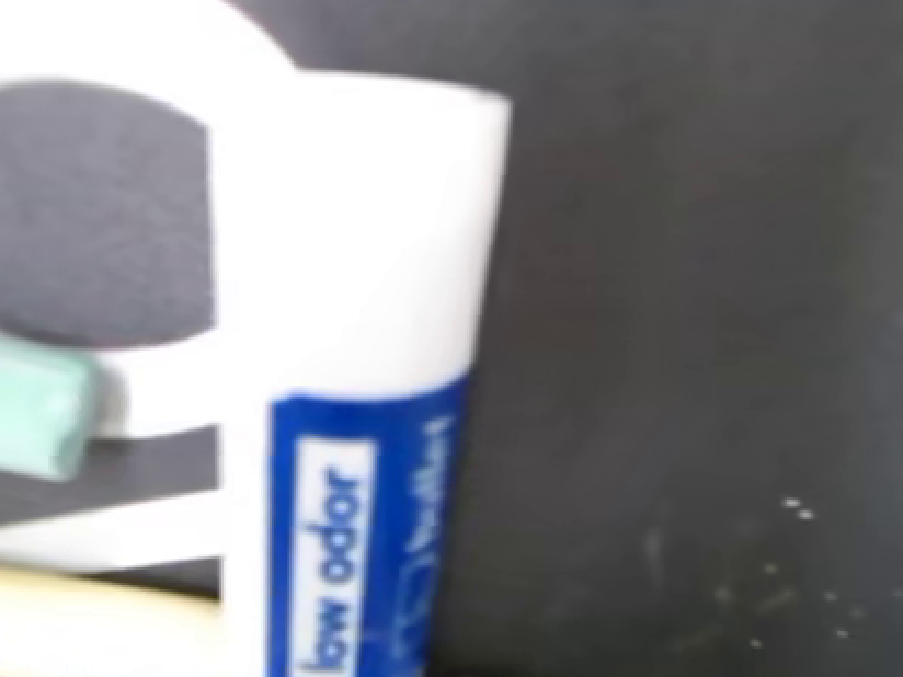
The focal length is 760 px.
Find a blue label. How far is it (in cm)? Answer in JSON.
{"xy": [362, 469], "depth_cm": 5.0}
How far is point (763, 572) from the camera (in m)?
0.08
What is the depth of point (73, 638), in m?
0.07
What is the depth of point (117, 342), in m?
0.06
